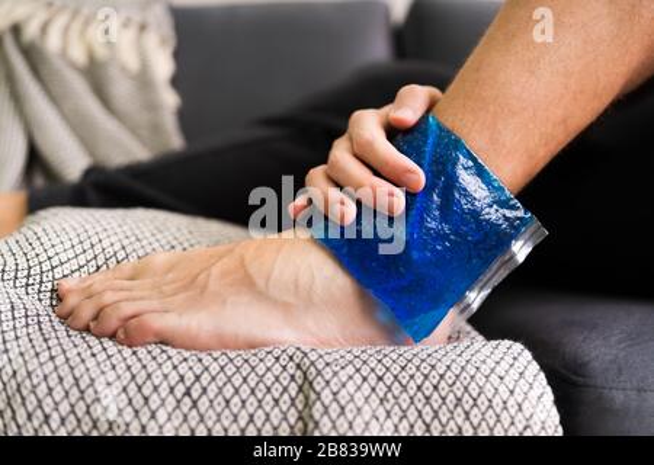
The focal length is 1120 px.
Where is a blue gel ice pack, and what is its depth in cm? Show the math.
Pixel: (436, 234)
Edges: (381, 304), (489, 170)
Size in pixels = sqrt((489 - 381)^2 + (304 - 170)^2) = 172 px
Physical size ≈ 10.5 cm
Distance = focal length * physical size / size in pixels = 1120 * 10.5 / 172 = 68.4 cm
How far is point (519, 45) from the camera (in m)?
0.705
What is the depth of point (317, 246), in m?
0.718
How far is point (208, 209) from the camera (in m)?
1.017
